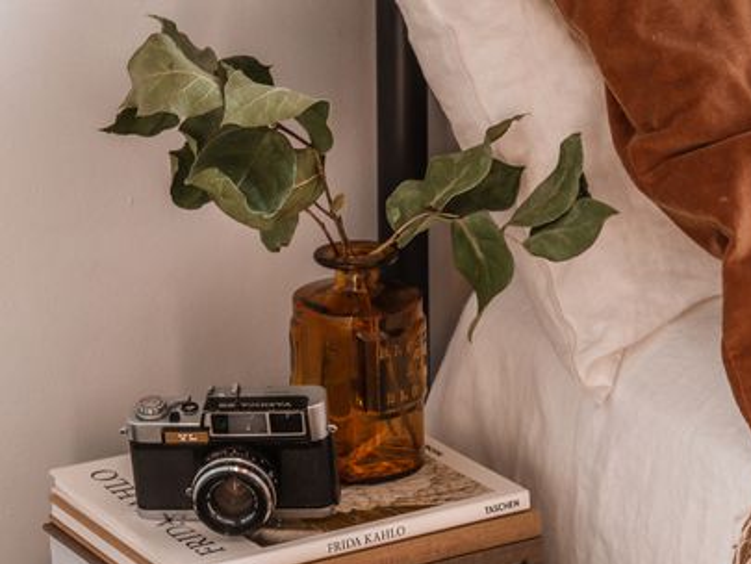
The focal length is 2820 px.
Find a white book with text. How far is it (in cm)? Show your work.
Pixel: (280, 544)
Opposite edges: (65, 529), (529, 503)
Span in pixels = √((529 − 65)² + (529 − 503)²) = 465 px
Actual span ≈ 30.3 cm
Depth = focal length × actual span ÷ span in pixels = 2820 × 30.3 ÷ 465 = 183.8 cm
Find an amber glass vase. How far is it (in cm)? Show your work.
Pixel: (364, 360)
Opposite edges: (351, 242), (388, 477)
Span in pixels = √((388 − 351)² + (477 − 242)²) = 238 px
Actual span ≈ 15.9 cm
Depth = focal length × actual span ÷ span in pixels = 2820 × 15.9 ÷ 238 = 188.4 cm
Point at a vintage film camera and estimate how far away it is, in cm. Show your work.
Pixel: (234, 457)
Opposite edges: (132, 457), (334, 455)
Span in pixels = √((334 − 132)² + (457 − 455)²) = 202 px
Actual span ≈ 13.0 cm
Depth = focal length × actual span ÷ span in pixels = 2820 × 13.0 ÷ 202 = 181.5 cm
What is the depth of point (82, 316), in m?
2.007
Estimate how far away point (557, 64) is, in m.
1.863
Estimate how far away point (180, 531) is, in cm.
181.9
